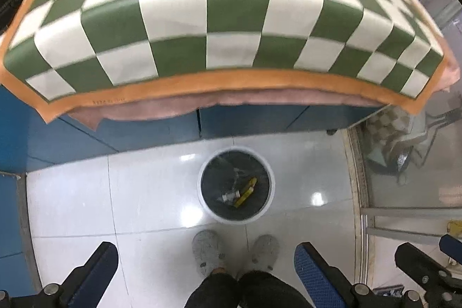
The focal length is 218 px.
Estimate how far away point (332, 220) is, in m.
0.910
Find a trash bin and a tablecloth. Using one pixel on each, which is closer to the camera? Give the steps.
Trash bin: pixel (235, 187), depth ≈ 81.6 cm
Tablecloth: pixel (221, 20), depth ≈ 21.1 cm
Depths: 21.1 < 81.6
Closer: tablecloth
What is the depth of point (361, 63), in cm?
27.5
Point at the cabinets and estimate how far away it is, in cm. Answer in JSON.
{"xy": [146, 132], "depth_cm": 67.2}
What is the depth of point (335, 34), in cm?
22.0
